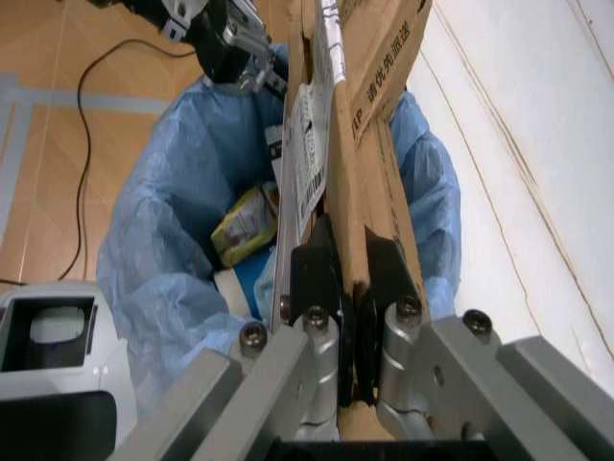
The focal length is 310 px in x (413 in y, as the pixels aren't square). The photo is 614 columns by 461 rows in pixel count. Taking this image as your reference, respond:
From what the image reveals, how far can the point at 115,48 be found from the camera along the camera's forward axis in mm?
1170

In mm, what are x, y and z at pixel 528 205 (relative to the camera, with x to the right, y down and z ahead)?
(315, -26, 432)

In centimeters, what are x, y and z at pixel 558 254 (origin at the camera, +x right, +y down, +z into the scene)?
(34.9, 2.7, 42.1)

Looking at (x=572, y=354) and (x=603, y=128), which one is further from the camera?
(x=603, y=128)

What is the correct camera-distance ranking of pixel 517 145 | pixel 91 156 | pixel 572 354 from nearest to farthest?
pixel 572 354, pixel 517 145, pixel 91 156

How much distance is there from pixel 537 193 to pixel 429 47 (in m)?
0.225

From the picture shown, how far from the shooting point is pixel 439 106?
0.443 metres

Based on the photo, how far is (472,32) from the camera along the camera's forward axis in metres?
0.505

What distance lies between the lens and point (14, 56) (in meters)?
1.074

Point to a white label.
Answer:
[309,143]

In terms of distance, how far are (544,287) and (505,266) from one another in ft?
0.198

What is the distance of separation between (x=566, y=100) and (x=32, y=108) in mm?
1466

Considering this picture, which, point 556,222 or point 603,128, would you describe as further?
point 603,128

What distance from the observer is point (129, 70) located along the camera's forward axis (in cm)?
115.9

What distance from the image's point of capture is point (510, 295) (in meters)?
0.385

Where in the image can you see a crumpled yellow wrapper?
[245,223]

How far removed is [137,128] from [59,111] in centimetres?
25.1

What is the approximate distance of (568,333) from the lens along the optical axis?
39.0 centimetres

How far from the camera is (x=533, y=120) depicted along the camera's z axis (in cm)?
48.2
